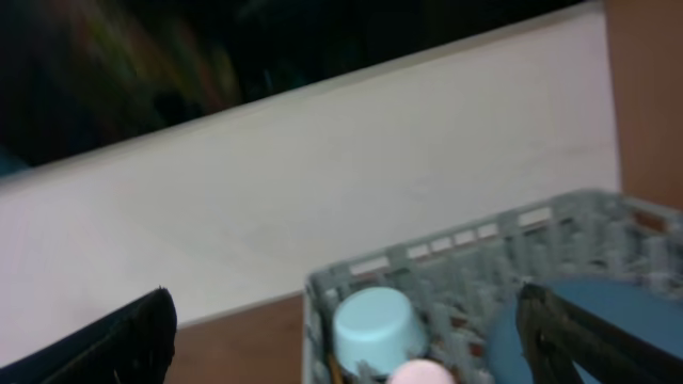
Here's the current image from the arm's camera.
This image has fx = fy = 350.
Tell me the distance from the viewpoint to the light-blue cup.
about 391 mm

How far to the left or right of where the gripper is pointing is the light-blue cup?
44 mm to the right

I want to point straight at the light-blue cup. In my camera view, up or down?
down

